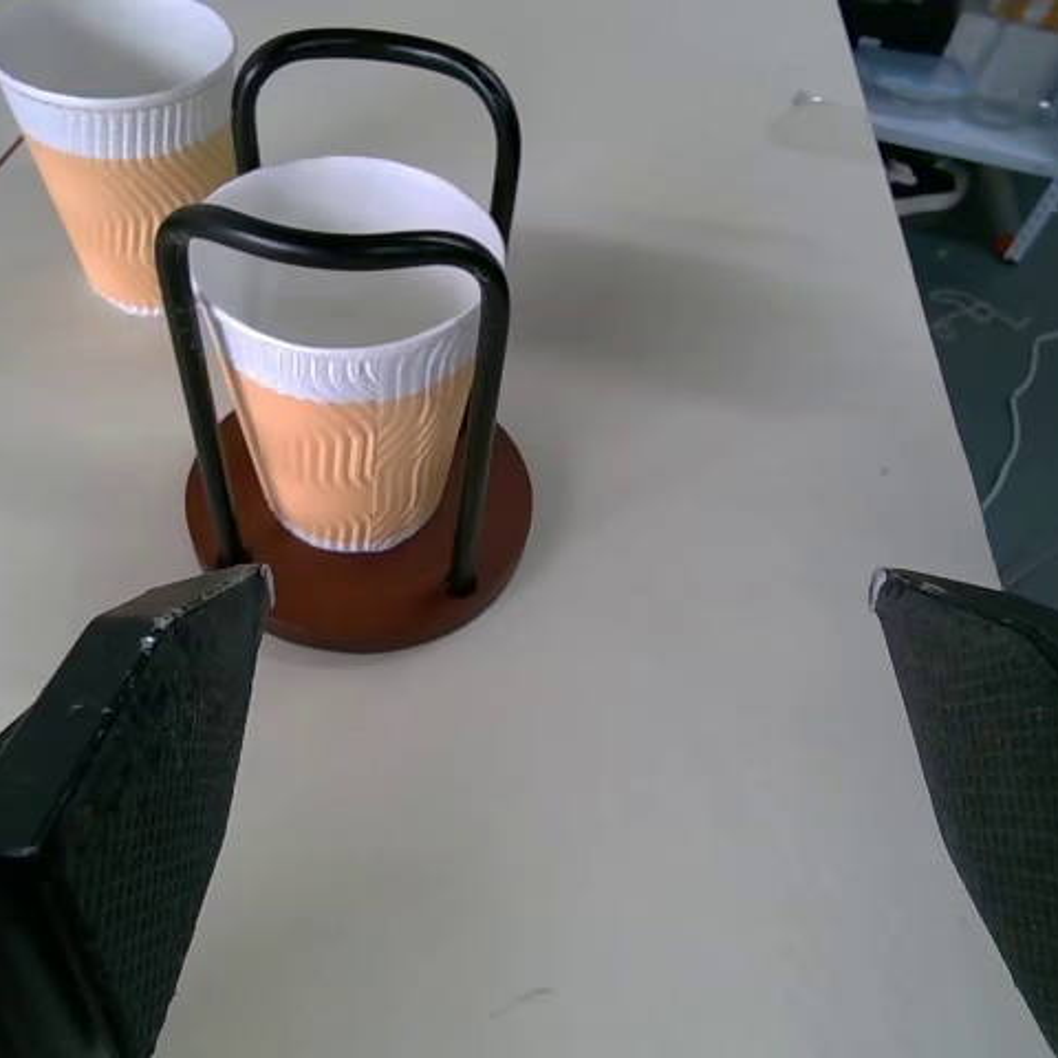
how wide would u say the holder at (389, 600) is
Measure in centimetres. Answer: 7.0 cm
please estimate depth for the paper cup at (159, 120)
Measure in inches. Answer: 9.8 in
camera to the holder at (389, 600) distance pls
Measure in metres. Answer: 0.245 m
